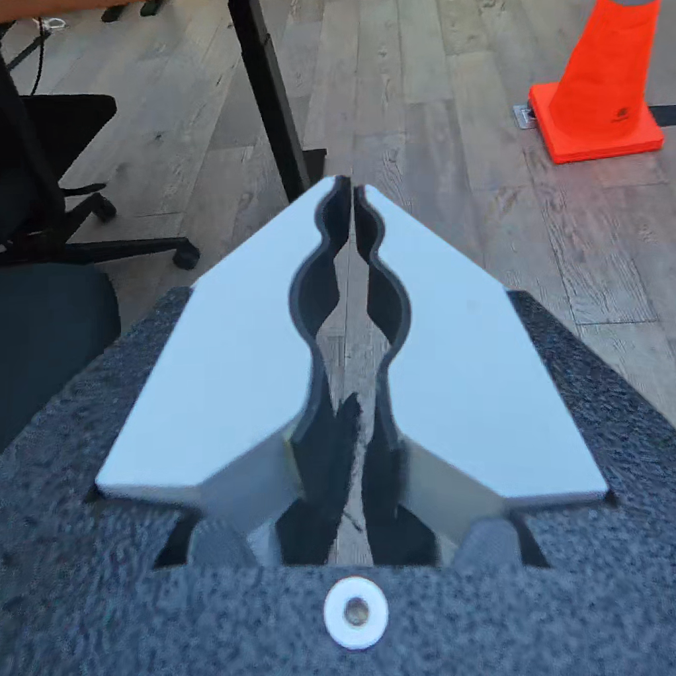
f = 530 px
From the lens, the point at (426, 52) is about 183.0cm away.
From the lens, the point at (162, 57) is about 214.3cm away.
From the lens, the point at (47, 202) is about 92.8cm away.
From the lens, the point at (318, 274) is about 10.1cm away.
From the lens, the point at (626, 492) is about 6.8cm away.
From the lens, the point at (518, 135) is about 149.4cm away.
